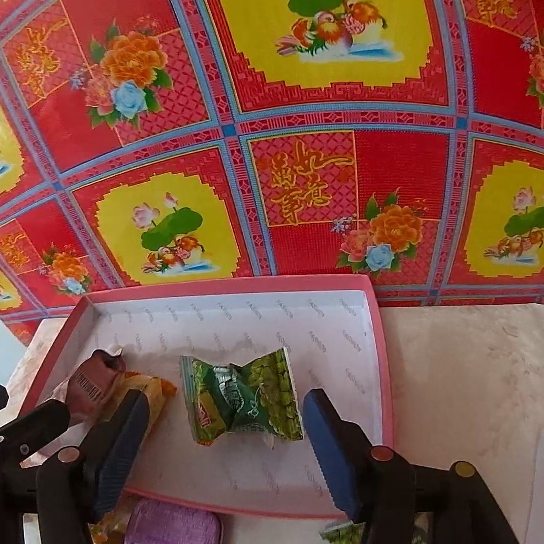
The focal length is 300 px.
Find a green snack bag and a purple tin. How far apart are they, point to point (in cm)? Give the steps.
Green snack bag: at (241, 401), depth ~ 15.4 cm
Purple tin: at (173, 533), depth ~ 14.1 cm
Gap across the image ~ 9.1 cm
Depth gap = 15.4 - 14.1 = 1.3 cm
Total distance = sqrt(gap across the image**2 + depth gap**2) = sqrt(9.1**2 + 1.3**2) = 9.2 cm
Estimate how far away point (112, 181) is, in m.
0.199
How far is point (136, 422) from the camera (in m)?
0.097
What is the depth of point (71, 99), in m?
0.148
